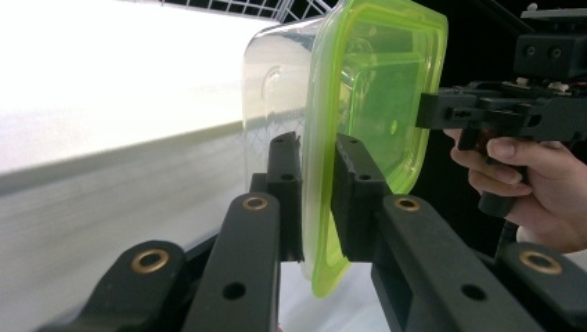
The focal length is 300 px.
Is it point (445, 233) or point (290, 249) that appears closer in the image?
point (445, 233)

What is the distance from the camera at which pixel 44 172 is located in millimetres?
309

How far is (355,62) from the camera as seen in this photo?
18.1 cm

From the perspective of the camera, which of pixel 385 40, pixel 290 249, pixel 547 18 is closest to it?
pixel 290 249

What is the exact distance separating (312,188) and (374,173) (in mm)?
24

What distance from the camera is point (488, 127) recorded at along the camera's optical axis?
7.95 inches

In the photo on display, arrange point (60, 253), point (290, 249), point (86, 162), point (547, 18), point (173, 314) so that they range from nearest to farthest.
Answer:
point (173, 314)
point (290, 249)
point (547, 18)
point (60, 253)
point (86, 162)

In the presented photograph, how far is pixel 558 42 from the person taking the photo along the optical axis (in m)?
0.20

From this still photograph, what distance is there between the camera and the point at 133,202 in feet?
1.10

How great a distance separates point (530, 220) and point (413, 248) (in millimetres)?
267

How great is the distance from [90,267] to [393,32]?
317mm

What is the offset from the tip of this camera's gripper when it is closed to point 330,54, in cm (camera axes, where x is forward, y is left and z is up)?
(-1.4, -0.7, 3.0)

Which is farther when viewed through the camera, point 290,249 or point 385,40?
point 385,40

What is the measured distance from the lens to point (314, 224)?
0.11 meters

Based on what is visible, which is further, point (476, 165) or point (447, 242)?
point (476, 165)

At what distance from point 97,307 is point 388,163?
0.19 meters

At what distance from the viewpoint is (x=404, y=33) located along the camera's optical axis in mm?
181

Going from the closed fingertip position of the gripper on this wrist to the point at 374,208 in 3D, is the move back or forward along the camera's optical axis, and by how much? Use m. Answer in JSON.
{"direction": "back", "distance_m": 0.023}

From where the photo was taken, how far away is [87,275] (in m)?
0.27

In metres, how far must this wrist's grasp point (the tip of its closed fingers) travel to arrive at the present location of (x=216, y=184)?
0.32

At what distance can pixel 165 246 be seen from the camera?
6.3 cm

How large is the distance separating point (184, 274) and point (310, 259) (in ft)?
0.21

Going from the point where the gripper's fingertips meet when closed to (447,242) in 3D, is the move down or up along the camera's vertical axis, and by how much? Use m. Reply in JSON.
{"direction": "down", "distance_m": 0.021}

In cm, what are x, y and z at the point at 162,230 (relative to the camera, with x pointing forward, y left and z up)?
(33.1, 14.5, -7.1)

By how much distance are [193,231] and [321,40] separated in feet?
1.00

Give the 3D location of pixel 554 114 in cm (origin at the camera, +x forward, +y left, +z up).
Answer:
(19.4, -17.0, 3.4)

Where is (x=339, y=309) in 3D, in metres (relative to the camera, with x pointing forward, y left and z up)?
(0.391, -0.060, -0.187)
